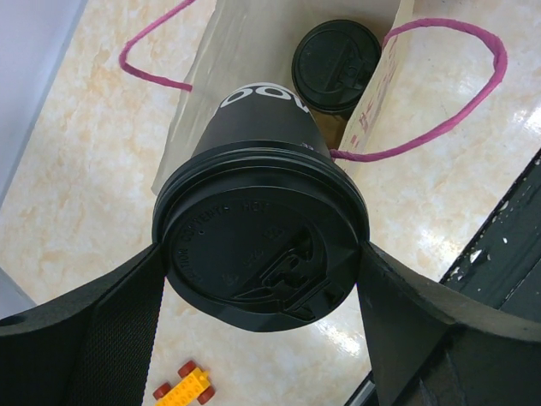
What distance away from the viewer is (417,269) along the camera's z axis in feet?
1.52

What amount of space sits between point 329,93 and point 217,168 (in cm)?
26.3

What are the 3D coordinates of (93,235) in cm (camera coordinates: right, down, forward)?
(-30.8, 5.7, 63.5)

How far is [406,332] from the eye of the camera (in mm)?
96

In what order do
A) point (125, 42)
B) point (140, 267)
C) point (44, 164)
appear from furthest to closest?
point (44, 164), point (125, 42), point (140, 267)

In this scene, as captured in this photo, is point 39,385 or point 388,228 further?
point 388,228

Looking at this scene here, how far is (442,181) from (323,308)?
354mm

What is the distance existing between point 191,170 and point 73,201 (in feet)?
2.00

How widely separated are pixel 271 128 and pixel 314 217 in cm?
4.4

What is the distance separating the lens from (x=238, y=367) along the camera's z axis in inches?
21.55

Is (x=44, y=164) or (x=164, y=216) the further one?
(x=44, y=164)

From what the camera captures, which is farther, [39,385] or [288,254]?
[288,254]

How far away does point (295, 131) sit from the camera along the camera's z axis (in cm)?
15.6

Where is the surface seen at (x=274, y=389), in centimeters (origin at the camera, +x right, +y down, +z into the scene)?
(0.5, 26.8, 52.9)

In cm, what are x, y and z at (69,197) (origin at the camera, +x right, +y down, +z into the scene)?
(-36.1, -1.0, 65.2)

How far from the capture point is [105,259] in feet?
2.06

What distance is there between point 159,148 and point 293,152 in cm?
49.4

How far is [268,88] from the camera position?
20.7 cm

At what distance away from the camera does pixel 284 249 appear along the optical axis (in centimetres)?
14.3

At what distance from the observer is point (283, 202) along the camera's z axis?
129 millimetres

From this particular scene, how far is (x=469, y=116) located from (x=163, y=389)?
0.58 m

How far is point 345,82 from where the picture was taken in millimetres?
359

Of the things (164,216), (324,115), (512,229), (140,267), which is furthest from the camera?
(512,229)
